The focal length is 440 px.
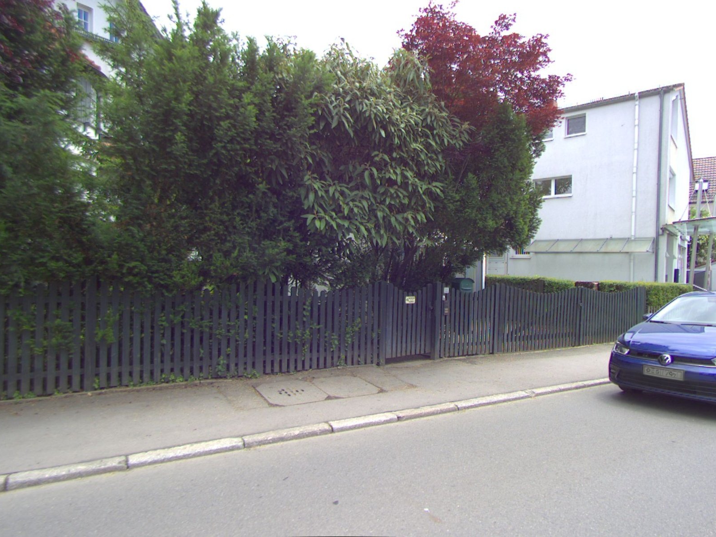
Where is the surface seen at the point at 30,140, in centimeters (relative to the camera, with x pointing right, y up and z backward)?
(-324, 122, -427)

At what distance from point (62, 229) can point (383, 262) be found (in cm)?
671

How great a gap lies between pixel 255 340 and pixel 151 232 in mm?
1993

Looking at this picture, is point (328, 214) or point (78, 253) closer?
point (78, 253)

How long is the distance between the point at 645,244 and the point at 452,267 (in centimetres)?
1380

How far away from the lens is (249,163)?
6.06 meters

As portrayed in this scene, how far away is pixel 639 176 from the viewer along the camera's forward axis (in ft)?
61.8

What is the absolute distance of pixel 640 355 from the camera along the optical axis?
20.4ft

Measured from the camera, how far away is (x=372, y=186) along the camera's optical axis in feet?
21.3

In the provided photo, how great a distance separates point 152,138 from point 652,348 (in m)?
6.85

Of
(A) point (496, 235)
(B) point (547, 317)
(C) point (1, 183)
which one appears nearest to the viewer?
(C) point (1, 183)

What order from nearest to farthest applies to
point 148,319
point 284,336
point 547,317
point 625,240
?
point 148,319 < point 284,336 < point 547,317 < point 625,240

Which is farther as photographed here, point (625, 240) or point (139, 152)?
point (625, 240)

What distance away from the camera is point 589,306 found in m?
10.5

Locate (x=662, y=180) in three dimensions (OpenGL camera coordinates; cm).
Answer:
(1251, 348, -1854)

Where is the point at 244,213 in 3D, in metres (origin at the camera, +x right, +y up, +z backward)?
(-1.51, 0.70, -5.79)

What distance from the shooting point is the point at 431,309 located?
25.9 feet

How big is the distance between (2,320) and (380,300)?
16.4 feet

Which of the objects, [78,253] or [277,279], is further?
[277,279]

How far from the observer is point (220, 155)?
517 cm

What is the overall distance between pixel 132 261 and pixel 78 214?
735 millimetres

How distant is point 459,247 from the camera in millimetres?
8161

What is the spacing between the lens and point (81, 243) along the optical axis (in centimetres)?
491
